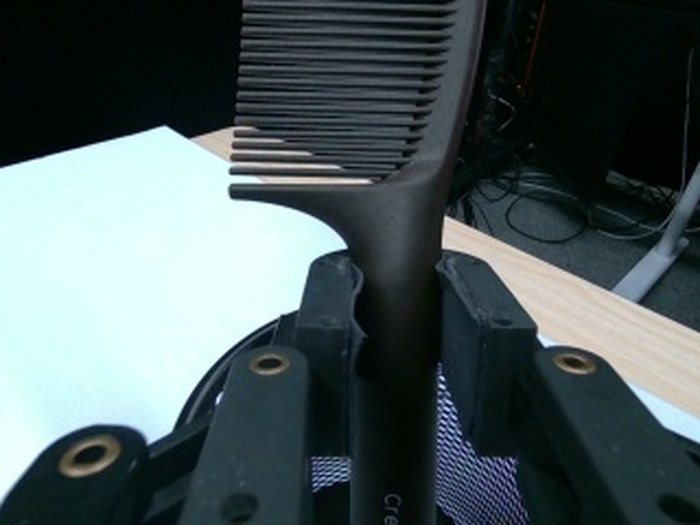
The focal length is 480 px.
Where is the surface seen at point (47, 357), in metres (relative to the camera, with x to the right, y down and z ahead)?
(-0.156, 0.049, 0.245)

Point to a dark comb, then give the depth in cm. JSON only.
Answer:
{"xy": [375, 141], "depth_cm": 10.3}

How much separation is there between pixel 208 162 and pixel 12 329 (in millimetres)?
221

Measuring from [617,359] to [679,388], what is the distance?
32 mm

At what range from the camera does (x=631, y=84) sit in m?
1.28

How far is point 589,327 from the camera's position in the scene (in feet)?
0.97

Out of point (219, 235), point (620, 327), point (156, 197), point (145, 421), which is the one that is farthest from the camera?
point (156, 197)

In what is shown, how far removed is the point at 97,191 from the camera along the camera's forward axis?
1.262ft

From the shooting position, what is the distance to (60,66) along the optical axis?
62.5 cm

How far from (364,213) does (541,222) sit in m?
1.66

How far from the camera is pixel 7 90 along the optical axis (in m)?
0.60

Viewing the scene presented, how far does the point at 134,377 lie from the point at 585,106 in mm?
1633

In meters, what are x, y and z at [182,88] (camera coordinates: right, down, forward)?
(-0.264, -0.274, 0.750)

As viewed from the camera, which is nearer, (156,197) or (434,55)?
(434,55)

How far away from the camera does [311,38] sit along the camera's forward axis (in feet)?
0.34

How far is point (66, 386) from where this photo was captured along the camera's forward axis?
23.1 centimetres

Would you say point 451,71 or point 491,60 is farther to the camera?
point 491,60

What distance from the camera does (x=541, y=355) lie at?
73 mm
